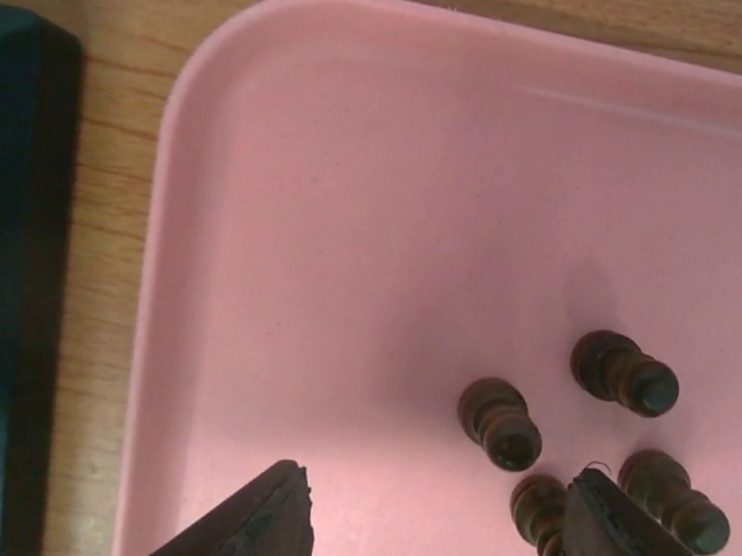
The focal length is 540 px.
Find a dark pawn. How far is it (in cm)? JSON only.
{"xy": [612, 368], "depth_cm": 11.0}
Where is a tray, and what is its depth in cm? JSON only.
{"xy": [411, 197], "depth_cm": 11.9}
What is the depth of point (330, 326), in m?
0.121
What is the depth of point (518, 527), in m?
0.121
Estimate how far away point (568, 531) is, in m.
0.092
